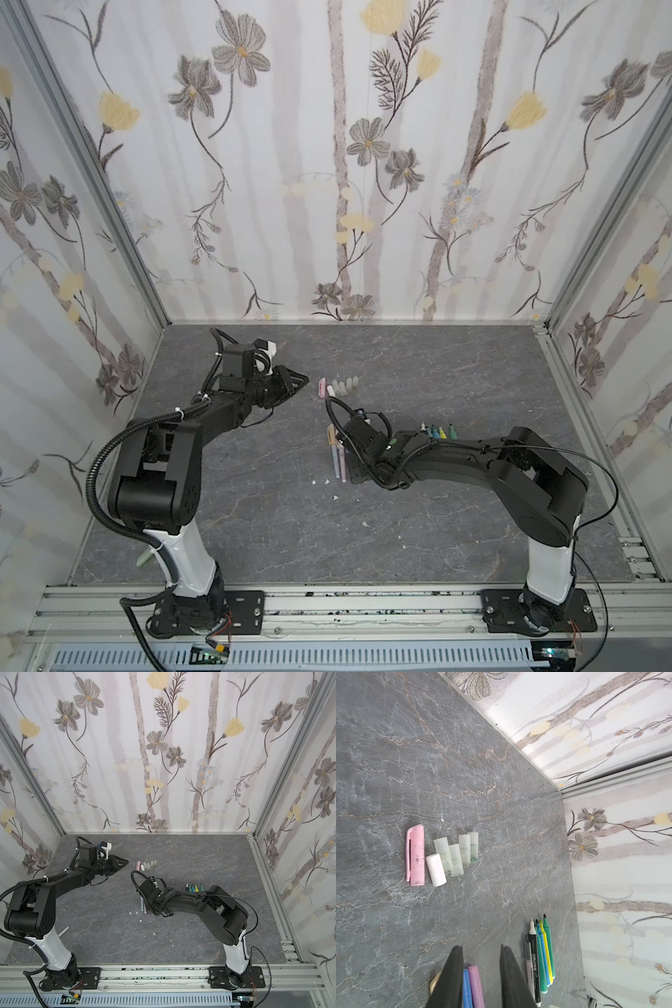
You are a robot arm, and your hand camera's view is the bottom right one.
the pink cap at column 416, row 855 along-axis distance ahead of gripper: 0.105 m
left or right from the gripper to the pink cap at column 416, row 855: left
